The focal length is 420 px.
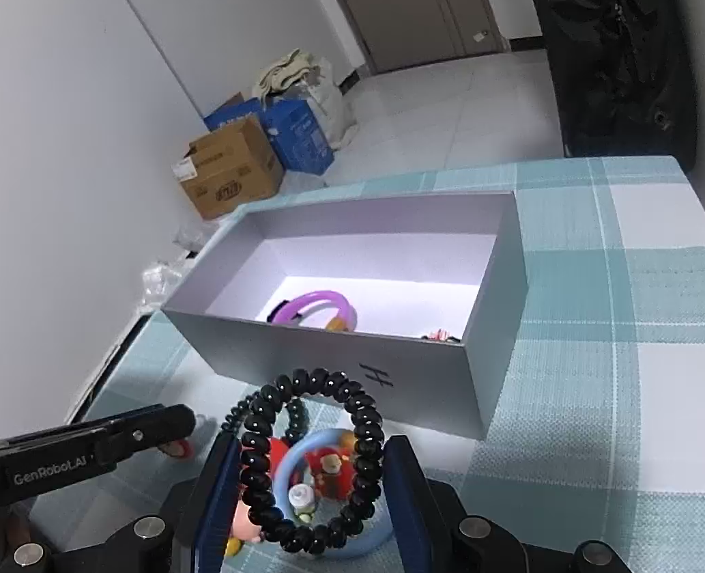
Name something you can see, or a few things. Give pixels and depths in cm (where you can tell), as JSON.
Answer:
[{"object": "counter", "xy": [610, 408], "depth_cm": 15.2}, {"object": "glossy purple bangle", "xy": [323, 302]}, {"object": "black bead bracelet", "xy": [368, 429]}, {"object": "box", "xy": [323, 354], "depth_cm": 17.4}]

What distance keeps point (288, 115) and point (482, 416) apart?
4.423 feet

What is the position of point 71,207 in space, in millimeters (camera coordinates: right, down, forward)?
(-735, -232, 926)

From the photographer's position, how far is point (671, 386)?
0.475ft

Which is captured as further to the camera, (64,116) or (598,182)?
(64,116)

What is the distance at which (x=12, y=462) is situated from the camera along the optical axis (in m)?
0.105

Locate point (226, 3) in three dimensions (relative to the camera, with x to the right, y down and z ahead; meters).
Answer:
(-0.485, -1.213, 1.424)

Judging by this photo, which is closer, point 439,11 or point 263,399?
point 263,399

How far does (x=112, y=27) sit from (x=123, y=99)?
0.876 feet

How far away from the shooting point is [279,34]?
1.746 metres

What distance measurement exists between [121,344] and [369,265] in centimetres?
102.4

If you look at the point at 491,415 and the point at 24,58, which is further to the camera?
the point at 24,58

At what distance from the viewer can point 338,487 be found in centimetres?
16.3

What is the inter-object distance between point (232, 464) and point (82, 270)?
1.102 meters

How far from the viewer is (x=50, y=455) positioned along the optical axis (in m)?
0.119

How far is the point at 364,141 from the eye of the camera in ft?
5.311

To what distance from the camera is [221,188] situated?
3.868 ft

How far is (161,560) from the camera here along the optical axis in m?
0.061
